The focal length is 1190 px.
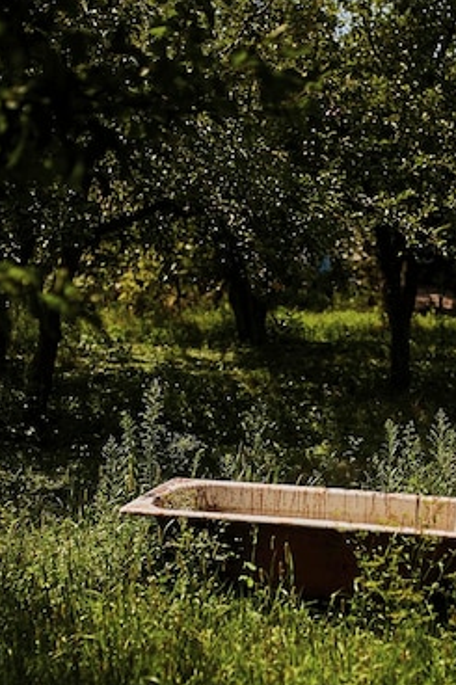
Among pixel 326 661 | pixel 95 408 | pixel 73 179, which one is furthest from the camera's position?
pixel 95 408

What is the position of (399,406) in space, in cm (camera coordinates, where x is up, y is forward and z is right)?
(-70, 1289, 187)

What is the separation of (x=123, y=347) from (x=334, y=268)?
2.89 meters

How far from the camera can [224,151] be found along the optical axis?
10.7m

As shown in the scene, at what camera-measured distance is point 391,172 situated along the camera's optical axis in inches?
490

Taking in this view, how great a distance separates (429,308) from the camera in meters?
20.0

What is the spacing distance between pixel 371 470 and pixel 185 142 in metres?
3.30

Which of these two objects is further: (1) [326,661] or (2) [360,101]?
(2) [360,101]

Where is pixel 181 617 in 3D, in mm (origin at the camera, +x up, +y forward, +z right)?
(-1050, 4500, -179)

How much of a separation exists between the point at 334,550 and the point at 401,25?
8.68m

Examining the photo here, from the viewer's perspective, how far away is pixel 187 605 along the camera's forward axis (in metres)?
4.62

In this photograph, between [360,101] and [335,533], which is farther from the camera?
[360,101]

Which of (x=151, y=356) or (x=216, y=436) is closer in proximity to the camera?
(x=216, y=436)

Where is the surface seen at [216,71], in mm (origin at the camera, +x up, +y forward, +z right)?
(2346, 10505, -93)

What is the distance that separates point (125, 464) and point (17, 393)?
12.5 ft

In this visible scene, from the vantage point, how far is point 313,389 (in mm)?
13518

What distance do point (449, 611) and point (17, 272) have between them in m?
3.32

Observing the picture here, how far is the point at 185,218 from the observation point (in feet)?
36.8

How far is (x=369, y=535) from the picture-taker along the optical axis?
538 cm

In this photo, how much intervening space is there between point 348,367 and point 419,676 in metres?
10.9

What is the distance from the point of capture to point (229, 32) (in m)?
11.8

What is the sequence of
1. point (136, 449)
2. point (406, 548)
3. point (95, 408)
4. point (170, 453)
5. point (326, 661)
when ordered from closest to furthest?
point (326, 661) < point (406, 548) < point (170, 453) < point (136, 449) < point (95, 408)

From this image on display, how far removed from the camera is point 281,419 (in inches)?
476
